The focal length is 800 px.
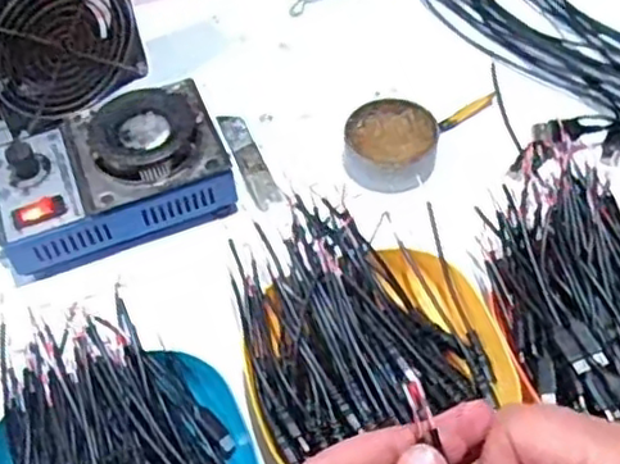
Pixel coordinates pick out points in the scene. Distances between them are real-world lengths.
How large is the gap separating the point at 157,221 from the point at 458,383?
0.706ft

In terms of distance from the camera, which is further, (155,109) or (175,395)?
(155,109)

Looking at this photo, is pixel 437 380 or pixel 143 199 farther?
pixel 143 199

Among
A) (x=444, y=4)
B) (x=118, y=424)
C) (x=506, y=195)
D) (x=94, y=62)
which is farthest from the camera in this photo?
(x=444, y=4)

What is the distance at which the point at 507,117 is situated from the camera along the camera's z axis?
573 millimetres

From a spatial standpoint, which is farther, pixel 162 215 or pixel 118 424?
pixel 162 215

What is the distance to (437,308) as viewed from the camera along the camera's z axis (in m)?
0.464

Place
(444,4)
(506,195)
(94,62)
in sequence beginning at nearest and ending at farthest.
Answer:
1. (506,195)
2. (94,62)
3. (444,4)

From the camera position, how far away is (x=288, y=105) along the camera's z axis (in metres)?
0.594

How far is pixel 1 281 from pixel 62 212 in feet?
0.223

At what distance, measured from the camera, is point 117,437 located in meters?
0.407

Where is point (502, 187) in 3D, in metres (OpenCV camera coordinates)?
(0.116, -0.027, 0.486)

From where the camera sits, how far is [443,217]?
0.476m

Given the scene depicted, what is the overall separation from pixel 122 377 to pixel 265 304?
89mm

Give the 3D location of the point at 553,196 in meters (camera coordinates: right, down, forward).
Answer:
(0.142, -0.021, 0.471)

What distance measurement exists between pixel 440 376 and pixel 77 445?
0.193 meters

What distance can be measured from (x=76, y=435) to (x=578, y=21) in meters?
0.475

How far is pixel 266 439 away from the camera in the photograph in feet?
1.367

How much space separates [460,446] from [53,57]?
42.5 centimetres

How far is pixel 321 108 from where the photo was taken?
1.938 ft

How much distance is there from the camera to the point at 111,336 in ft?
1.445

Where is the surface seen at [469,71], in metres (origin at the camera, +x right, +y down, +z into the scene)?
(0.120, -0.121, 0.606)

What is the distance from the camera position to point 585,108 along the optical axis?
564 millimetres
